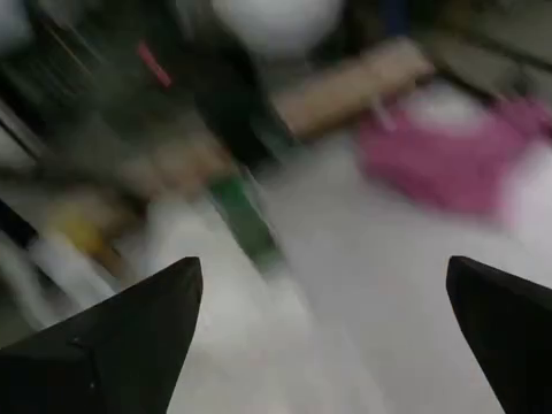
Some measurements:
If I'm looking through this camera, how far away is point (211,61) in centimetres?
57.0

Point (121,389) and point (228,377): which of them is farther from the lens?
point (228,377)

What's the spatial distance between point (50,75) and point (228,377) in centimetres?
285.9

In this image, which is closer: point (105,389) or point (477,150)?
point (105,389)

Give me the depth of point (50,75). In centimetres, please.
259.1

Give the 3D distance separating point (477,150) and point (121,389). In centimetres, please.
48.3

